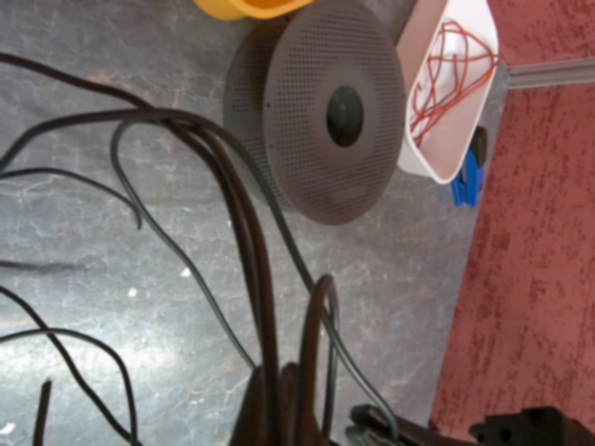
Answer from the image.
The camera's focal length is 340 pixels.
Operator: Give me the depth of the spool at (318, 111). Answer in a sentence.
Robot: In camera coordinates, the spool at (318, 111) has a depth of 30.3 cm.
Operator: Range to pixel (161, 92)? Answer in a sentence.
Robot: The distance between the lens and pixel (161, 92) is 27.2 cm.
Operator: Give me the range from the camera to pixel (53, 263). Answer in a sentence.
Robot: Measured from the camera, pixel (53, 263) is 24.6 cm away.
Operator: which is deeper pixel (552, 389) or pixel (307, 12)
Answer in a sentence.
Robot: Between pixel (552, 389) and pixel (307, 12), the one lying at greater depth is pixel (552, 389).
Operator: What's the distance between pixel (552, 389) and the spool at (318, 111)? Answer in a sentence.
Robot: The actual distance between pixel (552, 389) and the spool at (318, 111) is close to 66.5 cm.
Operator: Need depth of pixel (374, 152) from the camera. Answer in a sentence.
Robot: In this image, the depth of pixel (374, 152) is roughly 36.9 cm.
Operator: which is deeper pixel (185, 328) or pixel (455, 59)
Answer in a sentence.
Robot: For pixel (185, 328) versus pixel (455, 59), the deeper object is pixel (455, 59).
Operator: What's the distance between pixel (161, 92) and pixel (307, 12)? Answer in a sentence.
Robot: distance from pixel (161, 92) to pixel (307, 12) is roughly 13.7 cm
